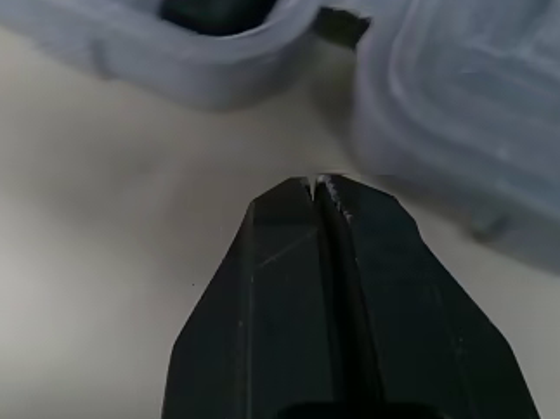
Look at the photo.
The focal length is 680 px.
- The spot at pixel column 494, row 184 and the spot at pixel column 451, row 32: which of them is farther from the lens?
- the spot at pixel column 451, row 32
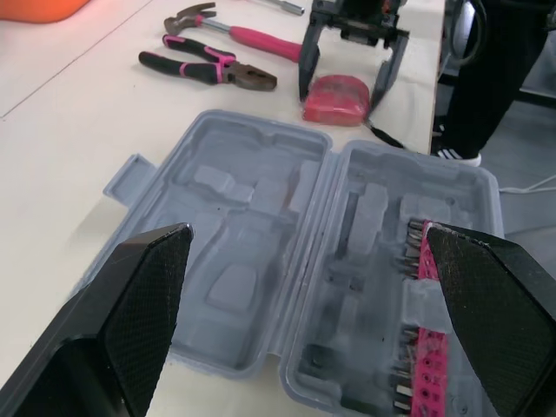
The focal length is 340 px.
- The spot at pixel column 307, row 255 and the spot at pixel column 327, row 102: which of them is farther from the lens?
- the spot at pixel column 327, row 102
